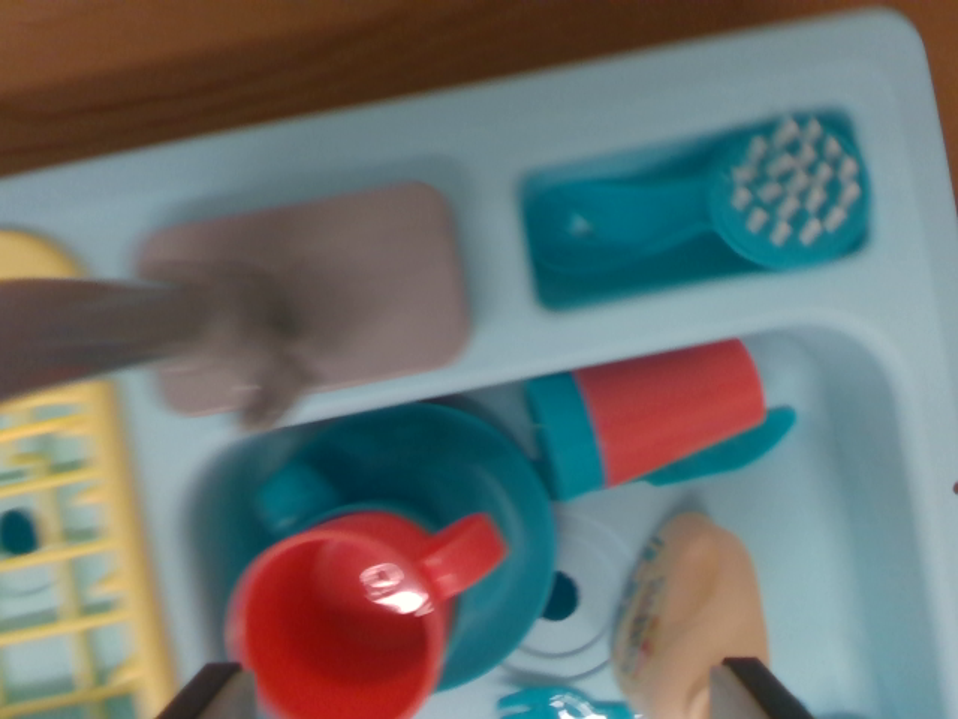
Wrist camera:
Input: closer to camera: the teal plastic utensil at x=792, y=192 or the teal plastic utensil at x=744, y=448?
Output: The teal plastic utensil at x=792, y=192
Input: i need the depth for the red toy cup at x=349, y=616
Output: 285mm
